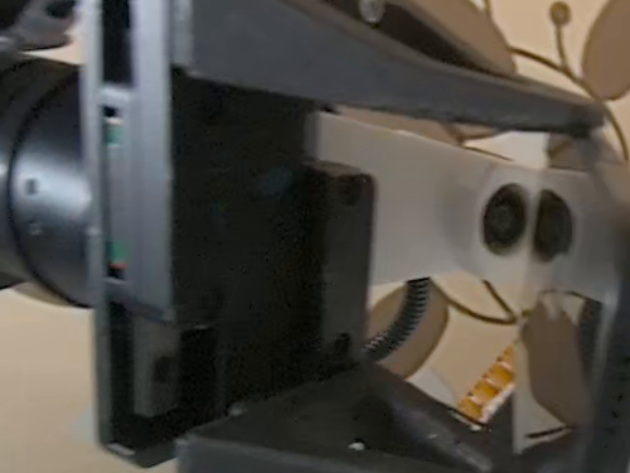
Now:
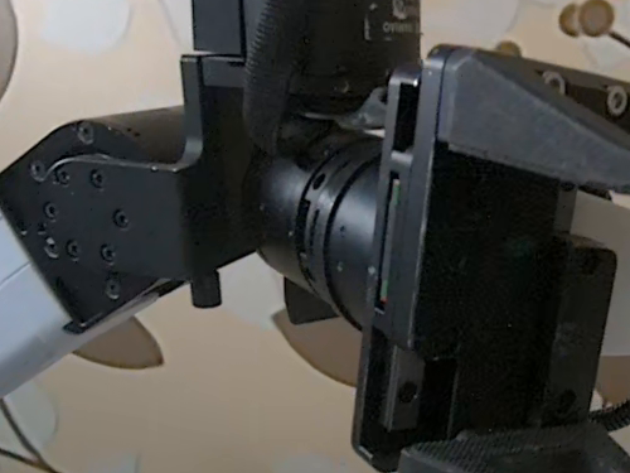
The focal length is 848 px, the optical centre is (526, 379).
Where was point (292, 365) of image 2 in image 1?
[31, 310]
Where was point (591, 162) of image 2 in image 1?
moved
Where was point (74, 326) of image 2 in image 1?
moved
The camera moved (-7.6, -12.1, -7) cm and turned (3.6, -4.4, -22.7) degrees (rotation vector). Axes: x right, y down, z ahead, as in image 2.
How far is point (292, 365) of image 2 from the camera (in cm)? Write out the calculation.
Same point in image 1: (31, 310)
Lens distortion: small
With the camera's turn undone = (31, 310) rotated by (-3.6, 4.4, 22.7) degrees = (168, 199)
Disparity in y = 199 - 365 = -166 px
Pixels from centre = 199 - 379 = -180 px
Depth = (focal length * move down - pixels from centre * move ahead) / disparity = (848 * (-12.1) - (-180) * (-7)) / (-166) = (-10260.8 - 1260) / (-166) = -11520.8 / (-166) = 69.4 cm
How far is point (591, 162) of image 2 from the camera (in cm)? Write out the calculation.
Same point in image 1: it moved, so can't triangulate
Depth by eye ~ 17.7 cm
